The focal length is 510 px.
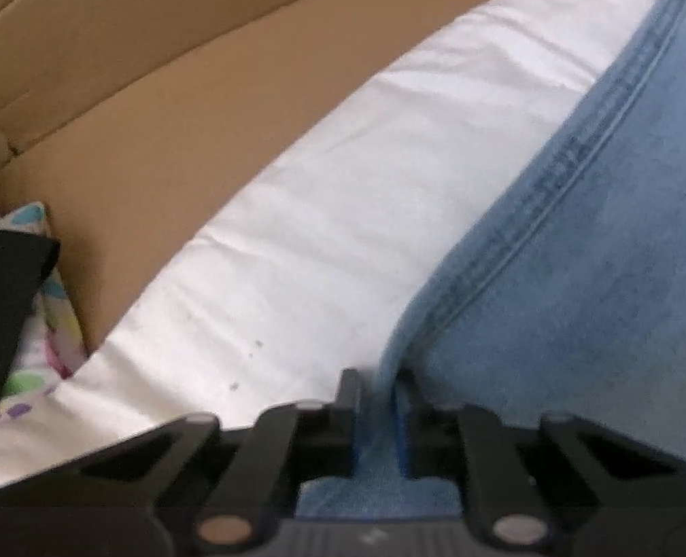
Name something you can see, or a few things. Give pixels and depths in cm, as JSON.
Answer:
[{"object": "pastel-patterned cloth", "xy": [44, 327], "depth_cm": 19.9}]

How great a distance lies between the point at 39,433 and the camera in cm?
15.6

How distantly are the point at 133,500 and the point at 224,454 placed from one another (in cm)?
2.6

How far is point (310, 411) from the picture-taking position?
105 mm

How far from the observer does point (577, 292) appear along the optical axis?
0.148m

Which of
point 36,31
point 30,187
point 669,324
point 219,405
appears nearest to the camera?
point 669,324

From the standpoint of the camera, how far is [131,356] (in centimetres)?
18.0

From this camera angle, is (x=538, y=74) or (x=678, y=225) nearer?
(x=678, y=225)

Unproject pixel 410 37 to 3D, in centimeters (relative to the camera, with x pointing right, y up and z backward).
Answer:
(3.1, 11.6, -22.0)

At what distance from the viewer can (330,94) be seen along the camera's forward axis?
8.69 inches

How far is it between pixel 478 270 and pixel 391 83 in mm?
94

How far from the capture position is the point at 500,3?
0.204 m

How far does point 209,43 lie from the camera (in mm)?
260

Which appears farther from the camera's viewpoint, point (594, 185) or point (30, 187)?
point (30, 187)

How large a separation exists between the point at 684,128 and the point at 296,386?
0.178 m

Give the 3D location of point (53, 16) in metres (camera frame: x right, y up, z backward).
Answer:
(-0.152, 0.132, -0.202)

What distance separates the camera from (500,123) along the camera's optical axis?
0.595ft

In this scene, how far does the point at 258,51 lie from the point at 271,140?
66 mm
